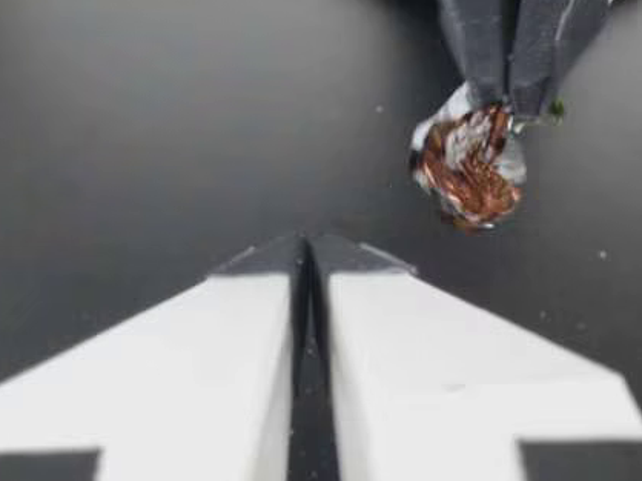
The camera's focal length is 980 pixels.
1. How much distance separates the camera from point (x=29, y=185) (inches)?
That's 16.3 in.
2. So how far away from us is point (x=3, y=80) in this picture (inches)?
About 18.3 in.
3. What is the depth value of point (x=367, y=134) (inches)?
Roughly 17.3 in.
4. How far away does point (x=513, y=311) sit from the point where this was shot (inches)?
Approximately 14.5 in.
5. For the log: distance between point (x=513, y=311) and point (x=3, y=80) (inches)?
Approximately 10.4 in.
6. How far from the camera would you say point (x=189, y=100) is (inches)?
Estimated at 17.9 in.
